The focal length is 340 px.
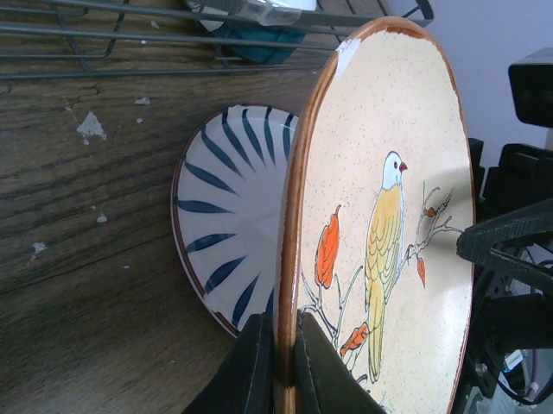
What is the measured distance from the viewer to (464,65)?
2.044ft

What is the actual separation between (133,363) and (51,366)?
3.6 cm

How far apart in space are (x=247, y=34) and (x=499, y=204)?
23.2 cm

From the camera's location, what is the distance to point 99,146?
202mm

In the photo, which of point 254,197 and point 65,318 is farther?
point 254,197

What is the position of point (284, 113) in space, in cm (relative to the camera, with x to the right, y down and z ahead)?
(0.4, -8.4, 29.4)

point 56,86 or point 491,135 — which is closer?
point 56,86

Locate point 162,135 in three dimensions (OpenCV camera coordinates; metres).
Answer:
(-0.080, -0.051, 0.232)

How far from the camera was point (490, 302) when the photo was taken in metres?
0.43

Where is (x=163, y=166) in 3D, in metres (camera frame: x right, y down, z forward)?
(-0.077, -0.029, 0.224)

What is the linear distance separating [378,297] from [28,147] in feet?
0.63

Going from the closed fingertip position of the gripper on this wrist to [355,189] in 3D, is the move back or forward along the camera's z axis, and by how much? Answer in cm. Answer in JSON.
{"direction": "forward", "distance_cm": 3.1}

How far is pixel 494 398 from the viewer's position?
1.245ft

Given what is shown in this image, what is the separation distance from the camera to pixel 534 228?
0.17 m

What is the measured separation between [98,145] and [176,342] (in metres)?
0.12

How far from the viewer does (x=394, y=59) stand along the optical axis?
13.0cm

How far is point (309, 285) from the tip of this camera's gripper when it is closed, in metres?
0.02

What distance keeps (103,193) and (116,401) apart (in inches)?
4.33

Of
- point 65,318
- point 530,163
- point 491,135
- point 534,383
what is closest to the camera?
point 65,318

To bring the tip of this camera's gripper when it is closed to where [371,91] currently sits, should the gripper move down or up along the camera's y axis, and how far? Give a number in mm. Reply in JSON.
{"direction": "up", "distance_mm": 79}

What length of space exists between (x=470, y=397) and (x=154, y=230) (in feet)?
1.20

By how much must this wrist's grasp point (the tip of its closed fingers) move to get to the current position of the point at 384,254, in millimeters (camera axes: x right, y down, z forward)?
(45, -15, 52)

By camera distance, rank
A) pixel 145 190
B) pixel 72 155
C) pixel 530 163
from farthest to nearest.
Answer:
1. pixel 530 163
2. pixel 145 190
3. pixel 72 155

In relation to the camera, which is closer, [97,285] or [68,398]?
[68,398]

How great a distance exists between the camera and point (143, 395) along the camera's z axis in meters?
0.17

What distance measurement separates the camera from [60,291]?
165 mm

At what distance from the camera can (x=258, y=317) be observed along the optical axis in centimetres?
8.6
